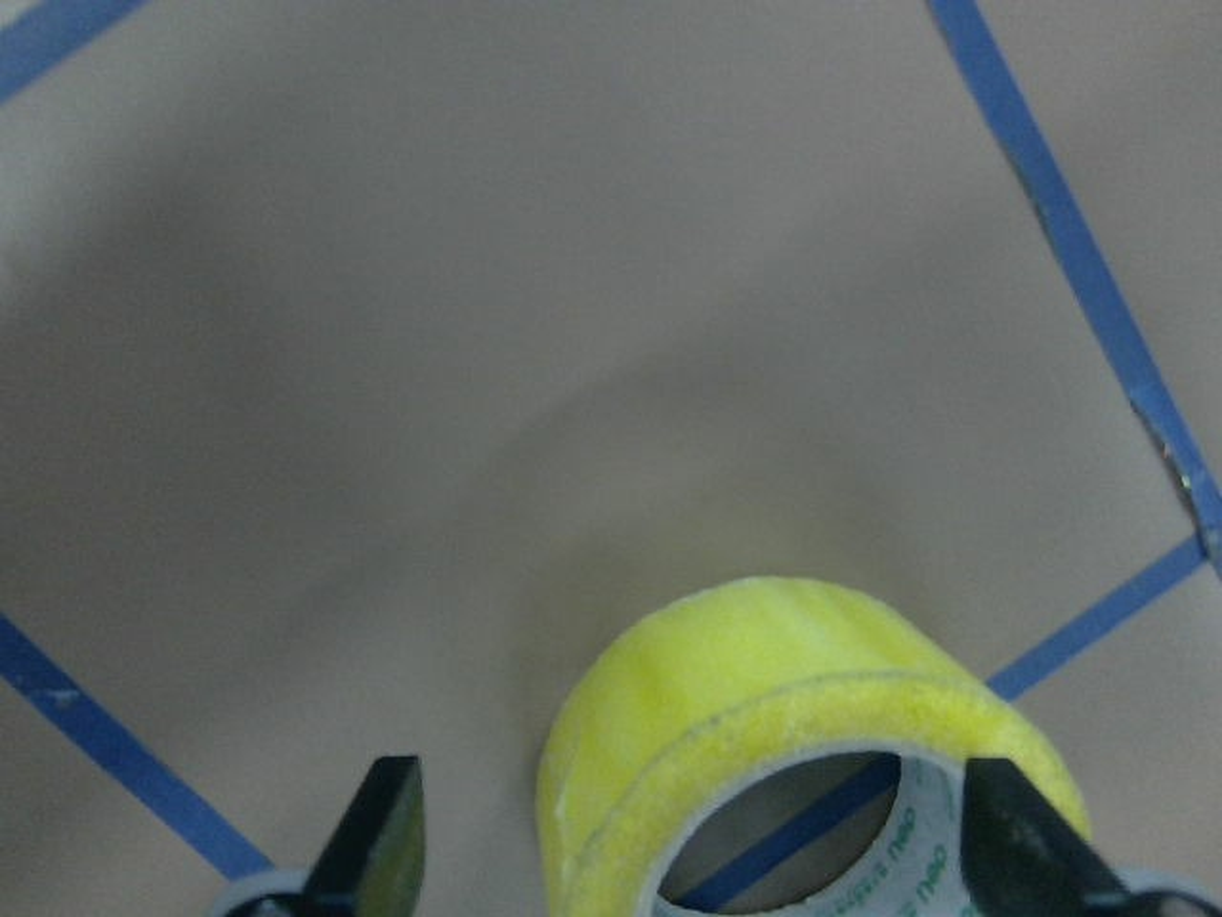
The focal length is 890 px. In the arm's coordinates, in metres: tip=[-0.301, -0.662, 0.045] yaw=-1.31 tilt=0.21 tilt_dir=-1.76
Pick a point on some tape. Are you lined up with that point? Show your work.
Tape: at (749, 679)
Spot straight below the gripper: (682, 774)
Gap right in the image ≈ 0.017 m
Gap up in the image ≈ 0.013 m
Image right, in the arm's axes = (cos(yaw), sin(yaw)) = (cos(-1.31), sin(-1.31)) = (0.258, -0.966)
Image up, in the arm's axes = (-sin(yaw), cos(yaw)) = (0.966, 0.258)
Move = gap right · image right + gap up · image up = 0.017 · (0.258, -0.966) + 0.013 · (0.966, 0.258) = (0.017, -0.013) m
Target = tip + move = (-0.301, -0.662) + (0.017, -0.013) = (-0.284, -0.675) m
Length of the move = √(0.017² + (-0.013)²) = 0.021 m
Lined up (within 0.02 m)? 0.021 ≥ 0.02, so no
